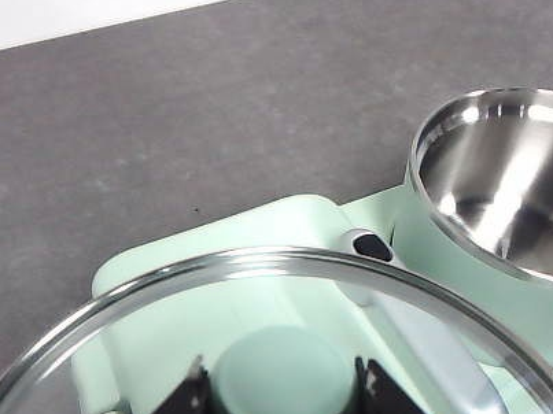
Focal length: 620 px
Q1. What is the direct line distance between point (x=96, y=154) and the spot @ (x=549, y=200)?
A1. 37.3cm

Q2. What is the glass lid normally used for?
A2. It is normally used to cover a pot or pan while cooking.

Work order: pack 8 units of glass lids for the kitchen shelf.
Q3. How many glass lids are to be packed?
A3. The work order says to pack 8 units of glass lids.

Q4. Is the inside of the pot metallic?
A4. Yes, the inside of the pot is shiny metal.

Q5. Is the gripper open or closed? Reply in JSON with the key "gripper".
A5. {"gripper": "closed"}

